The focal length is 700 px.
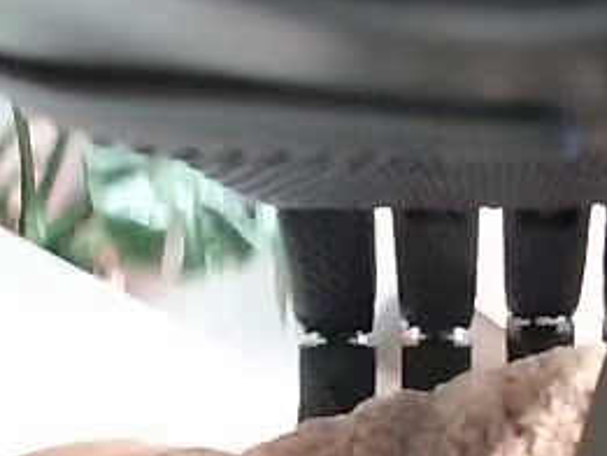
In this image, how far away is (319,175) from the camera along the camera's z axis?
3.38 inches

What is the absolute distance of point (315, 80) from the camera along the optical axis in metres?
0.065

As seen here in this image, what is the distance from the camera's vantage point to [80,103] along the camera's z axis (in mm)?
73

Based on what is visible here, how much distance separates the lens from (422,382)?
0.131m

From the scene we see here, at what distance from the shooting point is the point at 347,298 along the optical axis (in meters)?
0.141

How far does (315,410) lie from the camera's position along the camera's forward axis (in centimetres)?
13.2

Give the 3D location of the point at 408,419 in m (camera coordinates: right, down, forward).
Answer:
(0.015, 0.028, 0.101)

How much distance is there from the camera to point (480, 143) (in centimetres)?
6.9

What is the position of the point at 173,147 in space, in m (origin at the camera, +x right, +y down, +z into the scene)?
(-0.012, -0.007, 0.077)

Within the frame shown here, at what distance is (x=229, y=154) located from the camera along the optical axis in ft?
0.257

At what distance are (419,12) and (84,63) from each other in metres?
0.028

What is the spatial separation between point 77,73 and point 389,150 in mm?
27

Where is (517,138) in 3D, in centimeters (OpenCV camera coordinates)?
(2.0, -0.9, 6.7)

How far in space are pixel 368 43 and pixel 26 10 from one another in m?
0.026

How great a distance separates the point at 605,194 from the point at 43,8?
0.184ft

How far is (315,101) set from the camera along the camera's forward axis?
0.218ft
